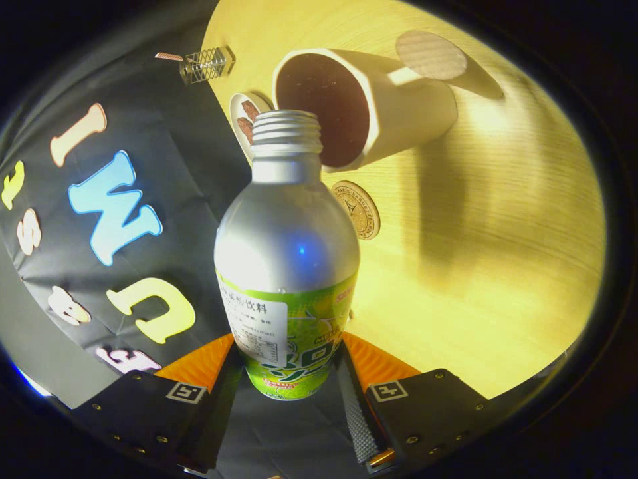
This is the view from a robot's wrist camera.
The photo places the point at (127, 220) at a depth of 49.0cm.
The photo places the bottle at (286, 267) at a depth of 6.9cm.
The photo places the point at (294, 292) at a depth of 7.2cm.
The photo places the point at (131, 136) at a depth of 42.3cm.
